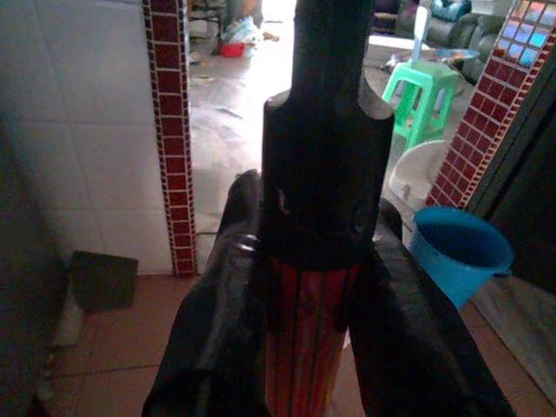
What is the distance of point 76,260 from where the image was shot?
94.3cm

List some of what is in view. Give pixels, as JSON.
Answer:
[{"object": "black grip cap", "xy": [322, 166]}]

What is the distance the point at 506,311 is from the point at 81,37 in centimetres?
132.4

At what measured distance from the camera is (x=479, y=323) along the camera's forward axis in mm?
1048

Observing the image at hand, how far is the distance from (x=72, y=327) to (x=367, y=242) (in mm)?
984

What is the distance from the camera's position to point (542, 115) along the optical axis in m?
1.000

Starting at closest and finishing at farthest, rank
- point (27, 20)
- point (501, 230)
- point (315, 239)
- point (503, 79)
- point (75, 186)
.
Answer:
1. point (315, 239)
2. point (27, 20)
3. point (75, 186)
4. point (503, 79)
5. point (501, 230)

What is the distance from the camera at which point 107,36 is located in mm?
665

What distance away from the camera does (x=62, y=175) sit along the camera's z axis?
0.822 meters

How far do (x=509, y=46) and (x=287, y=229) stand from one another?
120.4 cm

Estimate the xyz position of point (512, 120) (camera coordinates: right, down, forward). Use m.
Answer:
(0.651, -0.245, 0.995)

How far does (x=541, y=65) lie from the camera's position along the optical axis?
2.999 ft

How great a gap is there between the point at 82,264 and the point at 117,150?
35.2cm

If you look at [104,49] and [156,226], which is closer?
[104,49]

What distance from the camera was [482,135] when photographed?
107.4 centimetres

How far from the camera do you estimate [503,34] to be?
3.295 feet

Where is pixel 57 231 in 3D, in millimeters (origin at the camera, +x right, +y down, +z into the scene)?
(-576, 63, 905)

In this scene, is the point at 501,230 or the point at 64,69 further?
the point at 501,230
